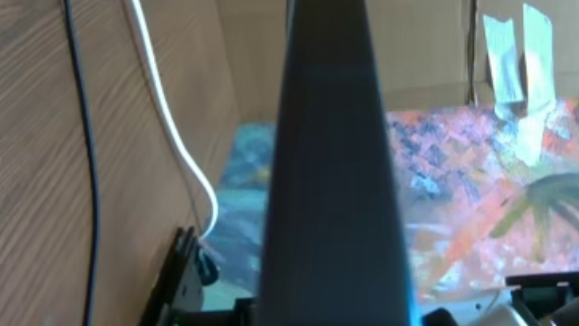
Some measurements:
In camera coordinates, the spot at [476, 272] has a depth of 119.3 centimeters.
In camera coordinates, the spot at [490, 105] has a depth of 96.6 centimeters.
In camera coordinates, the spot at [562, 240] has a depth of 112.5 centimeters.
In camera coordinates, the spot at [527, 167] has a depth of 103.2 centimeters.
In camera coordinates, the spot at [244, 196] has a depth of 112.2 centimeters.
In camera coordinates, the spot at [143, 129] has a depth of 55.6 centimeters.
